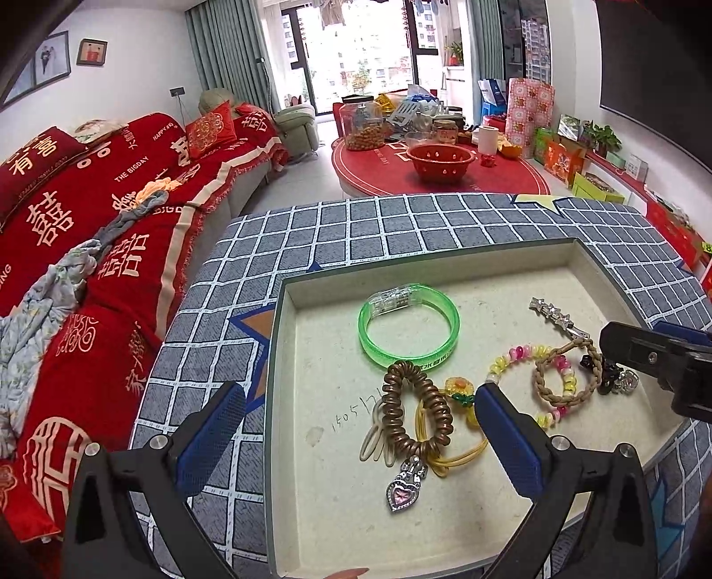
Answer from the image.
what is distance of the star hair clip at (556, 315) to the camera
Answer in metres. 0.183
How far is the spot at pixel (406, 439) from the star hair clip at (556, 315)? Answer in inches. 6.2
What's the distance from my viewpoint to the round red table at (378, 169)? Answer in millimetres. 752
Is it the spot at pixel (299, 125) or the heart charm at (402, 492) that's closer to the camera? heart charm at (402, 492)
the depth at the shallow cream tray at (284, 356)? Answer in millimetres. 187
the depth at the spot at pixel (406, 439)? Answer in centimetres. 13.9
